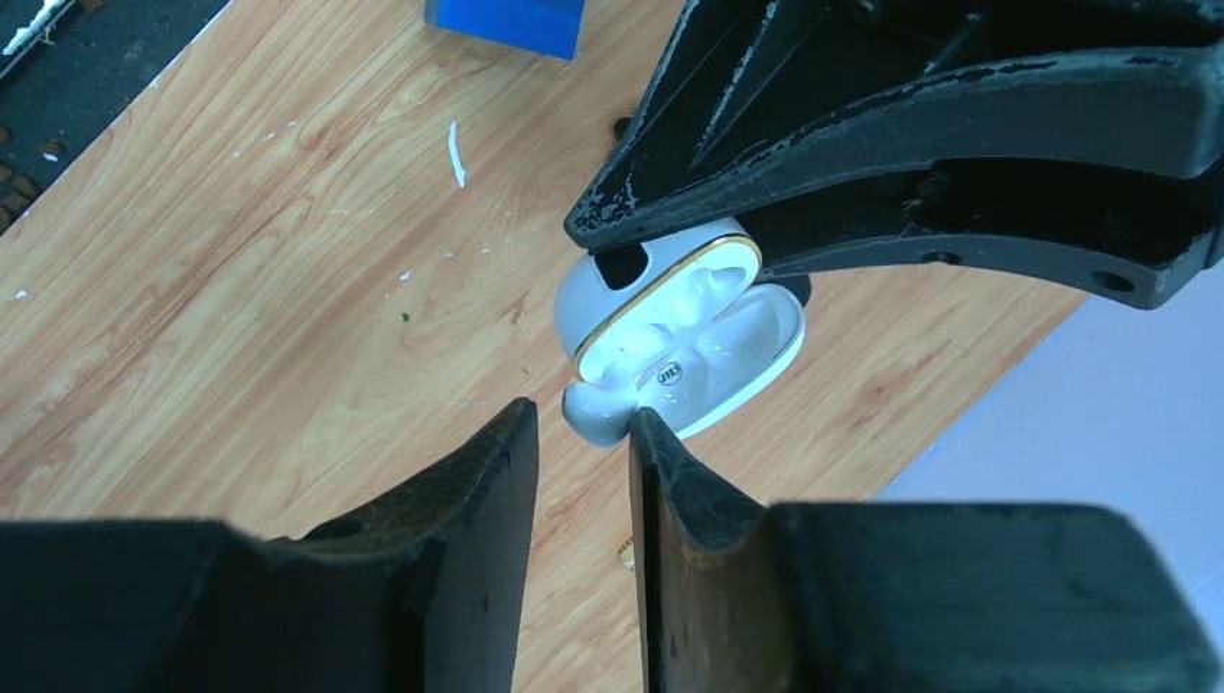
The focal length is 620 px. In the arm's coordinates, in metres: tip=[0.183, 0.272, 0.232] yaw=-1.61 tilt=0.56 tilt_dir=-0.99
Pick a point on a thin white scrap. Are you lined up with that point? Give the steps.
Thin white scrap: pixel (452, 145)
Going straight down, the gripper lands at: (581, 417)
Error right in the image ≈ 0.028 m, after correcting for the viewing angle (in raw pixels, the point is left of the landing spot)
Error up in the image ≈ 0.012 m
Image right, in the arm's axes = (cos(yaw), sin(yaw)) = (cos(-1.61), sin(-1.61)) = (-0.039, -0.999)
Image up, in the arm's axes = (-sin(yaw), cos(yaw)) = (0.999, -0.039)
Move = error right * image right + error up * image up = 0.028 * (-0.039, -0.999) + 0.012 * (0.999, -0.039) = (0.011, -0.028) m
Target = tip + move = (0.183, 0.272) + (0.011, -0.028) = (0.194, 0.244) m
Distance to move = sqrt(0.011^2 + (-0.028)^2) = 0.030 m
Lined up (within 0.02 m)? 0.030 >= 0.02, so no
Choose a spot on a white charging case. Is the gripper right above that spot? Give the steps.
White charging case: pixel (682, 340)
Going straight down, the gripper lands at: (581, 417)
Error right in the image ≈ 0.028 m
Error up in the image ≈ 0.013 m
Image right, in the arm's axes = (cos(yaw), sin(yaw)) = (cos(-1.61), sin(-1.61)) = (-0.039, -0.999)
Image up, in the arm's axes = (-sin(yaw), cos(yaw)) = (0.999, -0.039)
Move = error right * image right + error up * image up = 0.028 * (-0.039, -0.999) + 0.013 * (0.999, -0.039) = (0.012, -0.028) m
Target = tip + move = (0.183, 0.272) + (0.012, -0.028) = (0.195, 0.244) m
Distance to move = sqrt(0.012^2 + (-0.028)^2) = 0.030 m
Lined up (within 0.02 m)? 0.030 >= 0.02, so no
